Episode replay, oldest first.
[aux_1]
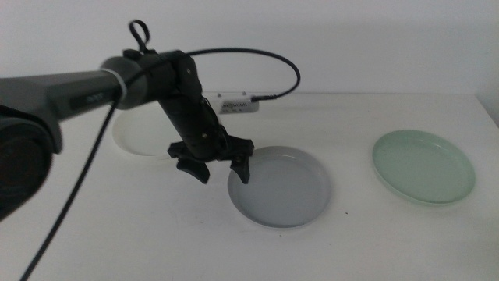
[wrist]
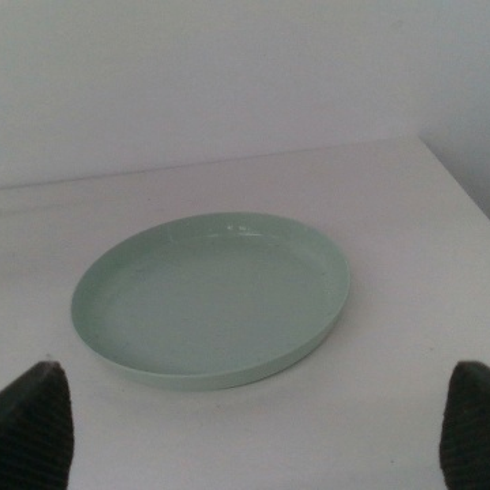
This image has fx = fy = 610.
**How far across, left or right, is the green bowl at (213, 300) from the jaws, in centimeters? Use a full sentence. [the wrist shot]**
The lateral move that lines the hand up with the green bowl at (213, 300) is 1.6 centimetres to the left.

